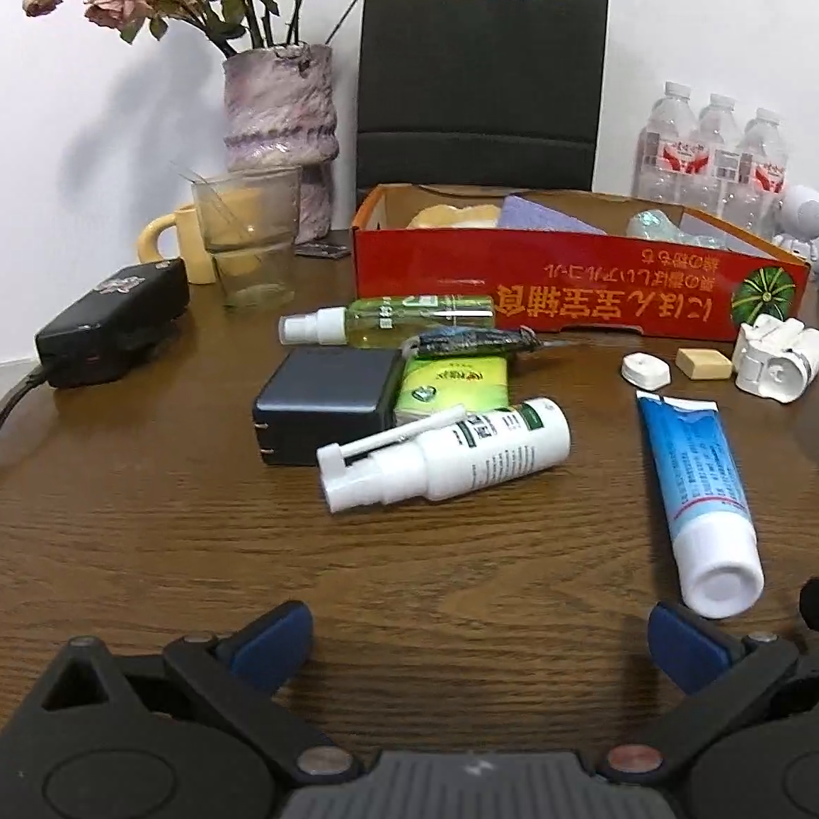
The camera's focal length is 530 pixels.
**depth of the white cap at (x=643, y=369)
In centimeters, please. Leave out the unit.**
28.7

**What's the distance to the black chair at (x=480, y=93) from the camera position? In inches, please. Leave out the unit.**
17.2

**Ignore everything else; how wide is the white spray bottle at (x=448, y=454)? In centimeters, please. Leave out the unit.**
3.1

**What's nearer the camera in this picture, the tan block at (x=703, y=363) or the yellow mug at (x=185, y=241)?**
tan block

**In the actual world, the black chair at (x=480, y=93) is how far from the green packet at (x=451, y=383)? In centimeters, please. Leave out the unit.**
40.0

